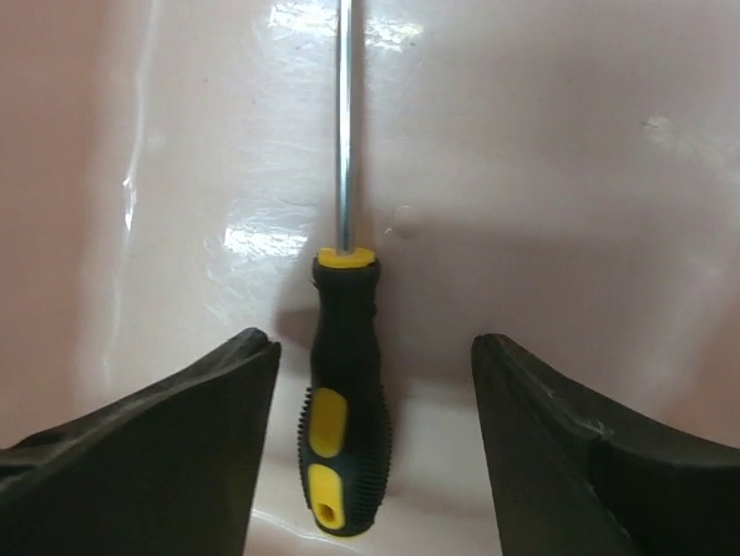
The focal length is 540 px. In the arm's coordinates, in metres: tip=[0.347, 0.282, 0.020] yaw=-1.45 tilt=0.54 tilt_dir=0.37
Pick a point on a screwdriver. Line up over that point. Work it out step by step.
Screwdriver: pixel (346, 389)
Spot straight below the gripper: (372, 341)
Gap right in the image ≈ -0.004 m
Gap up in the image ≈ -0.007 m
Image right, in the arm's axes = (cos(yaw), sin(yaw)) = (cos(-1.45), sin(-1.45)) = (0.121, -0.993)
Image up, in the arm's axes = (-sin(yaw), cos(yaw)) = (0.993, 0.121)
Move = gap right × image right + gap up × image up = -0.004 × (0.121, -0.993) + (-0.007) × (0.993, 0.121) = (-0.007, 0.003) m
Goal = tip + move = (0.347, 0.282) + (-0.007, 0.003) = (0.340, 0.285) m
Distance to move = √((-0.007)² + 0.003²) = 0.008 m
Lined up already (within 0.02 m)? 0.008 < 0.02, so yes
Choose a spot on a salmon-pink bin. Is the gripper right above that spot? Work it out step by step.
Salmon-pink bin: pixel (632, 163)
Spot straight below the gripper: (372, 341)
Gap right in the image ≈ 0.061 m
Gap up in the image ≈ 0.050 m
Image right, in the arm's axes = (cos(yaw), sin(yaw)) = (cos(-1.45), sin(-1.45)) = (0.121, -0.993)
Image up, in the arm's axes = (-sin(yaw), cos(yaw)) = (0.993, 0.121)
Move = gap right × image right + gap up × image up = 0.061 × (0.121, -0.993) + 0.050 × (0.993, 0.121) = (0.057, -0.055) m
Goal = tip + move = (0.347, 0.282) + (0.057, -0.055) = (0.404, 0.227) m
Distance to move = √(0.057² + (-0.055)²) = 0.079 m
Lined up (within 0.02 m)? 0.079 ≥ 0.02, so no
